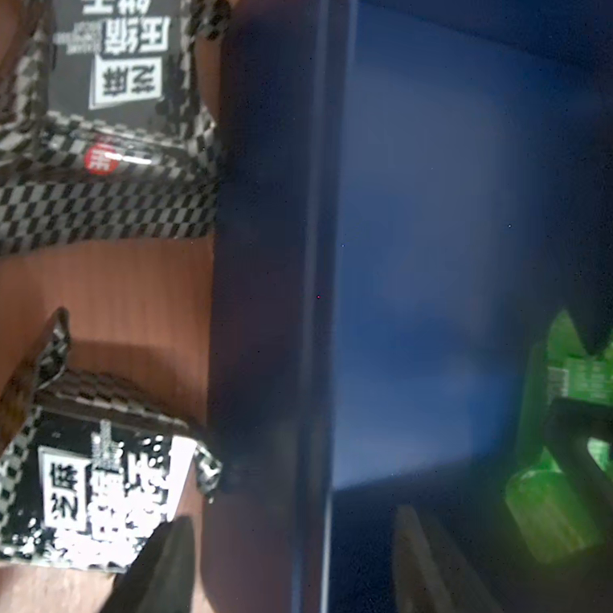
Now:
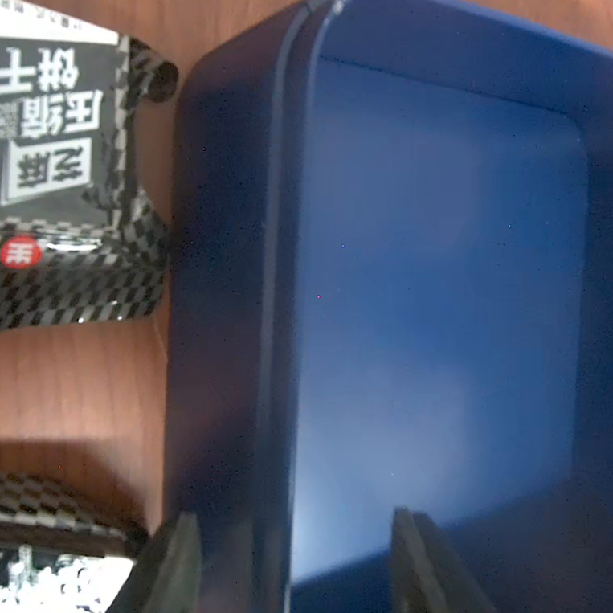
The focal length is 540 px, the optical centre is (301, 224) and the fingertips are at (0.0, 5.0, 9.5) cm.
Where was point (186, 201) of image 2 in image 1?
[238, 128]
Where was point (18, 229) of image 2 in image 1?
[102, 133]
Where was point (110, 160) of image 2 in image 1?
[177, 78]
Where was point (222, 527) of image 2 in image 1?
[267, 427]
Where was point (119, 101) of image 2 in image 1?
[183, 28]
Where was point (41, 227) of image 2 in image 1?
[122, 132]
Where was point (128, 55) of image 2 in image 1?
out of view
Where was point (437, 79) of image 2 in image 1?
[463, 29]
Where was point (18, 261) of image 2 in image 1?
[99, 167]
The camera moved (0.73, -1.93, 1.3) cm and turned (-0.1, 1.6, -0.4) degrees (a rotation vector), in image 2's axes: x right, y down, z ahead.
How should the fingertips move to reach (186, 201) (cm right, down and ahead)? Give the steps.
Same point in image 1: (238, 128)
Lens distortion: small, but non-square pixels can throw off triangulation
Estimated depth ~ 13.1 cm
Right of the camera = (x - centre x) * depth / focal length = (186 - 301) * 13.1 / 540 = -2.8 cm
Down from the camera = (y - centre y) * depth / focal length = (201 - 224) * 13.1 / 540 = -0.6 cm
Offset = (right, down, depth) - fingertips = (-2.8, -0.6, 13.1) - (0.0, 5.0, 9.5) = (-2.8, -5.6, 3.6) cm
Between the fingers? no
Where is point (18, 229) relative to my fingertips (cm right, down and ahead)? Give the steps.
Same point in image 1: (102, 133)
Lens distortion: small
With the camera's turn undone = (102, 133) rotated by (0.1, -1.6, 0.4) degrees = (85, 130)
Parallax in y = 130 - 229 = -99 px
Pixels from centre = 130 - 224 = -94 px
Depth = (focal length * move down - pixels from centre * move ahead) / parallax = (540 * (-1.93) - (-94) * 1.3) / (-99) = (-1042.2 - (-122.2)) / (-99) = -920 / (-99) = 9.3 cm
Right of the camera = (x - centre x) * depth / focal length = (18 - 301) * 9.3 / 540 = -4.9 cm
Down from the camera = (y - centre y) * depth / focal length = (229 - 224) * 9.3 / 540 = 0.1 cm
Offset = (right, down, depth) - fingertips = (-4.9, 0.1, 9.3) - (0.0, 5.0, 9.5) = (-4.9, -4.9, -0.2) cm
Between the fingers? no
